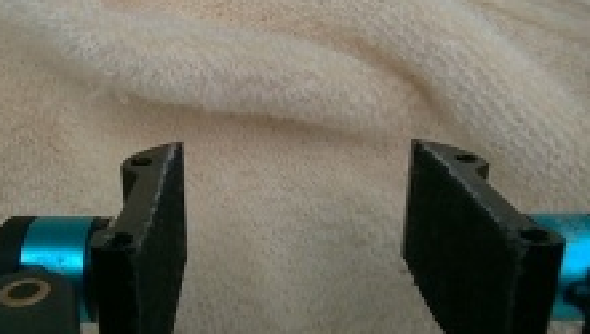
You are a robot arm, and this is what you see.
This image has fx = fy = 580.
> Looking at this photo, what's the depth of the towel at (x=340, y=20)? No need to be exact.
I'd say 150 millimeters.
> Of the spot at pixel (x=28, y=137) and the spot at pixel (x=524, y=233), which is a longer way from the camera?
My answer is the spot at pixel (x=28, y=137).
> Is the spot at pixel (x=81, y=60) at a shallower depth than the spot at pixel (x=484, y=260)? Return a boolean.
False
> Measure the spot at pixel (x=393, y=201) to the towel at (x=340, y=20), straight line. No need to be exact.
roughly 48 millimeters
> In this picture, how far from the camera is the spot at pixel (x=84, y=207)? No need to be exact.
Depth: 139 millimeters.
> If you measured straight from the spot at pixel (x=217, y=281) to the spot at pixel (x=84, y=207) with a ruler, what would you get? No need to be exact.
About 38 millimeters.
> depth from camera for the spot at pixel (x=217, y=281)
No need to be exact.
Roughly 139 millimeters from the viewpoint.
